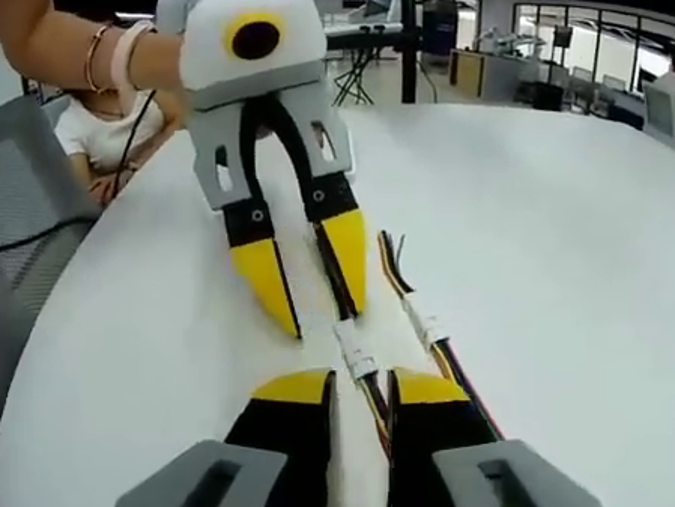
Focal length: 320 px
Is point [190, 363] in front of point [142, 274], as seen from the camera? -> Yes.
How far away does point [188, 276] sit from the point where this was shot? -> 19.1 centimeters.
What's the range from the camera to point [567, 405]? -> 10.5 centimeters.
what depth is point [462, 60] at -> 407.1 centimeters.
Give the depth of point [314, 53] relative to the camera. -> 13.6 centimeters.
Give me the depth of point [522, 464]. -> 5.1 centimeters.
